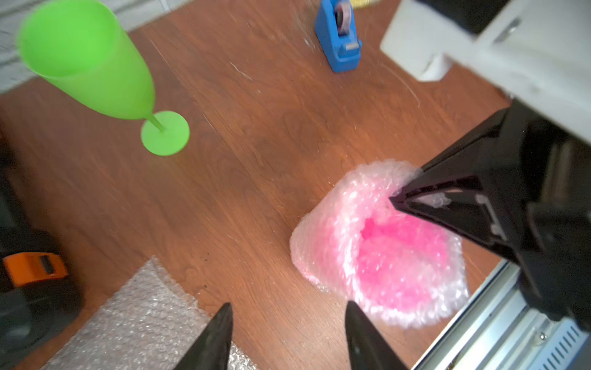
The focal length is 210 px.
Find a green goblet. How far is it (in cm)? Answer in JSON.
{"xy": [77, 48], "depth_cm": 21.5}
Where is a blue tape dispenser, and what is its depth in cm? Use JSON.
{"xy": [335, 19], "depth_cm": 37.0}
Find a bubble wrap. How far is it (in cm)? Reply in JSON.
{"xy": [144, 328], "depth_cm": 27.8}
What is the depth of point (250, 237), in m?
0.31
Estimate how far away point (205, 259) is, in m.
0.30
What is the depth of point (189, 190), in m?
0.32
